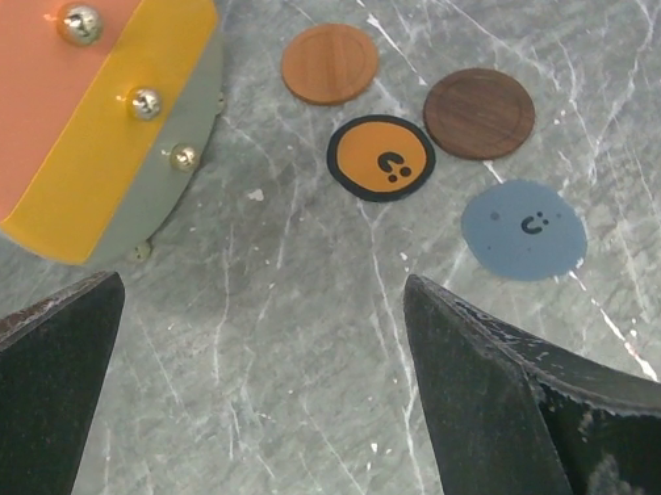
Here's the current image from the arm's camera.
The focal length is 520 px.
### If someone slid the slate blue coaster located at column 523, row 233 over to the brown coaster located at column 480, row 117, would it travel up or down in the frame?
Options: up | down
up

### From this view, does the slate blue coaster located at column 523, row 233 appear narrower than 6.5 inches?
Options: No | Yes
Yes

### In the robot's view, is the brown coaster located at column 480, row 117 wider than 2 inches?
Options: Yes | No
Yes

